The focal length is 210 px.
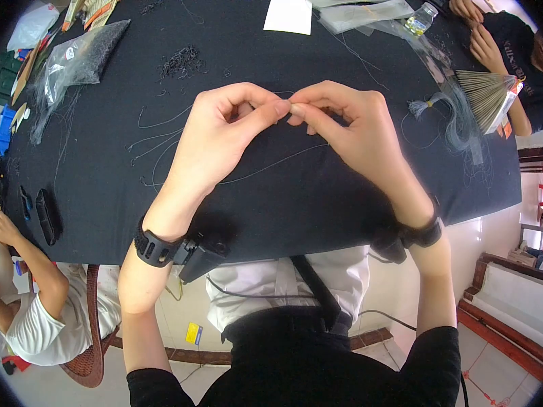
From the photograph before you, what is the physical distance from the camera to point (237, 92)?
0.488 feet

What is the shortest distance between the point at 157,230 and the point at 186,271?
68mm

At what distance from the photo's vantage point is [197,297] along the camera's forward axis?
987 millimetres

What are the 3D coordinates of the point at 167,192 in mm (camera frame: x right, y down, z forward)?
(-79, -9, 146)

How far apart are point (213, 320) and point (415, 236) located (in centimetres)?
44.5

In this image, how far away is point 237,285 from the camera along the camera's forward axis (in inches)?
16.47

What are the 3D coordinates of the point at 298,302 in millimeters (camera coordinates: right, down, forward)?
(55, 207, 399)

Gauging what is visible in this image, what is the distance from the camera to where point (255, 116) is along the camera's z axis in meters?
0.146

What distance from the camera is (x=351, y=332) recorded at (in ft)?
3.088

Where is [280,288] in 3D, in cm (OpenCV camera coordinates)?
(2.0, 18.5, 42.6)

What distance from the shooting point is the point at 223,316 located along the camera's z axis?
40.5 cm

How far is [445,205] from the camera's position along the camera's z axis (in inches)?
9.80

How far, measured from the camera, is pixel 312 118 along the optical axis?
160 mm

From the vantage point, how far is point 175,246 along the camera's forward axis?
7.21 inches
